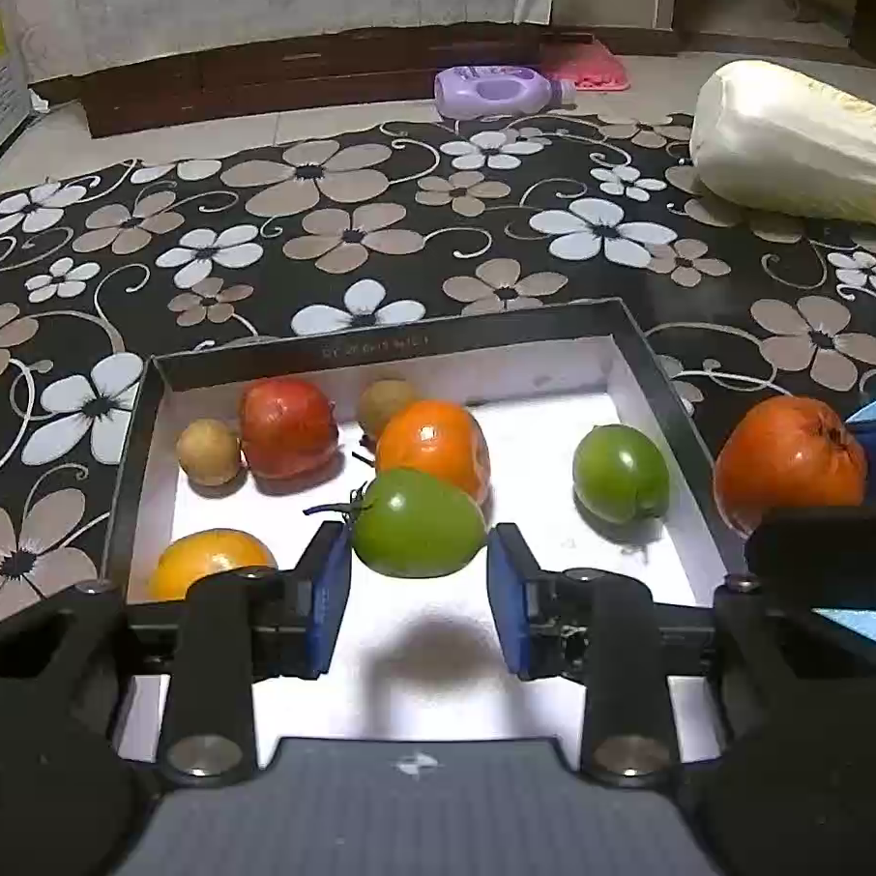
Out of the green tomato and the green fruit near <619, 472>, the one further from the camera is the green fruit.
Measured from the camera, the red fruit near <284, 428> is 233 millimetres away.
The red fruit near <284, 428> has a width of 32 millimetres.
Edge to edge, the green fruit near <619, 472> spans 32 millimetres.
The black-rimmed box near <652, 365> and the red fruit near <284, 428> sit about 123 millimetres from each other.
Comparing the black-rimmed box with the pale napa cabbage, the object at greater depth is the pale napa cabbage.
